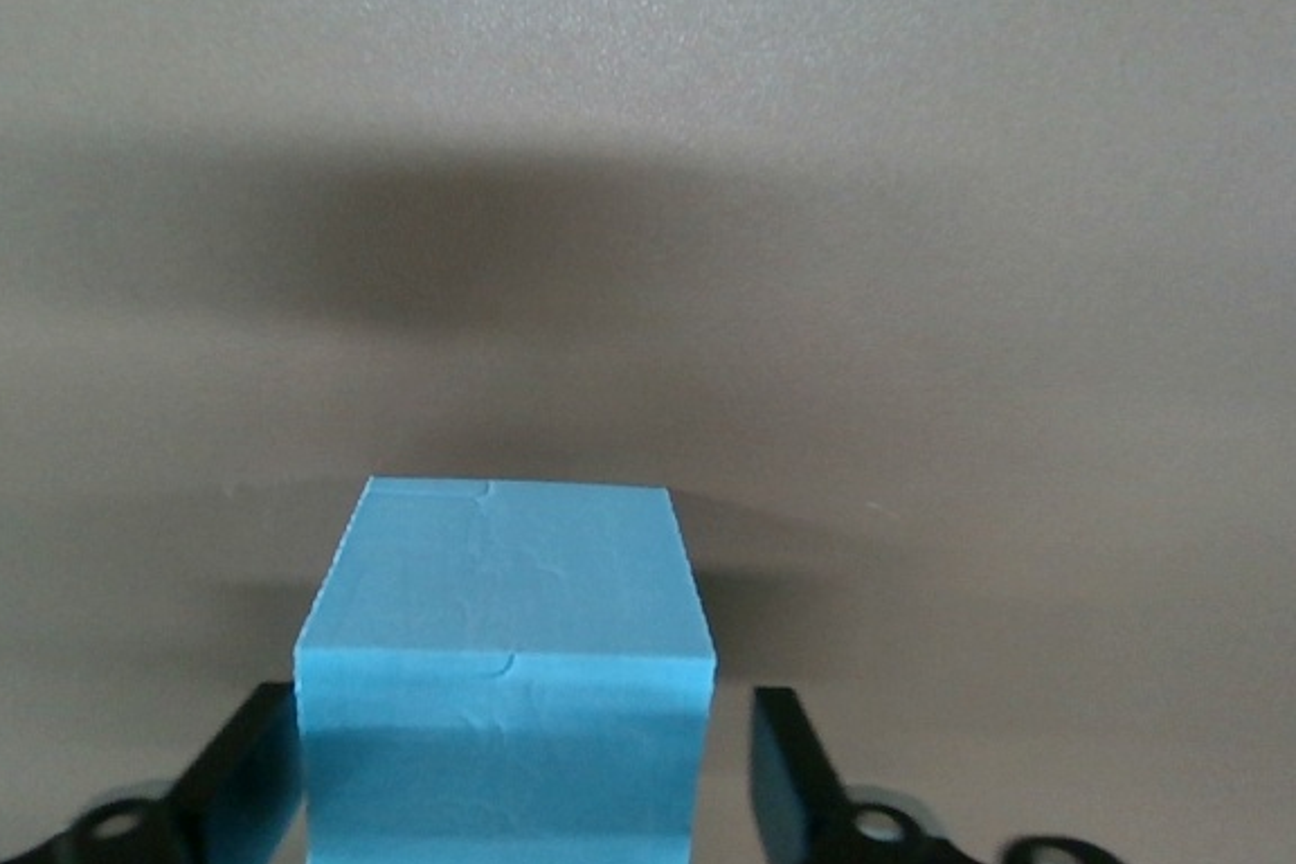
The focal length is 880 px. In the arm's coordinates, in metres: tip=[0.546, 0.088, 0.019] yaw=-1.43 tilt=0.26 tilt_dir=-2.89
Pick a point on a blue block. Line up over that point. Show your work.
Blue block: at (502, 734)
Where the gripper would land: (528, 712)
Gap right in the picture: about -0.002 m
Gap up in the picture: about 0.023 m, after correcting for the viewing angle (in raw pixels, the point is below the landing spot)
Picture right, in the arm's axes = (cos(yaw), sin(yaw)) = (cos(-1.43), sin(-1.43)) = (0.140, -0.990)
Picture up, in the arm's axes = (-sin(yaw), cos(yaw)) = (0.990, 0.140)
Move = gap right * picture right + gap up * picture up = -0.002 * (0.140, -0.990) + 0.023 * (0.990, 0.140) = (0.022, 0.005) m
New position = tip + move = (0.546, 0.088) + (0.022, 0.005) = (0.568, 0.093) m
Length of the move = sqrt(0.022^2 + 0.005^2) = 0.023 m
Lined up before the move (within 0.02 m)? 0.023 >= 0.02, so no
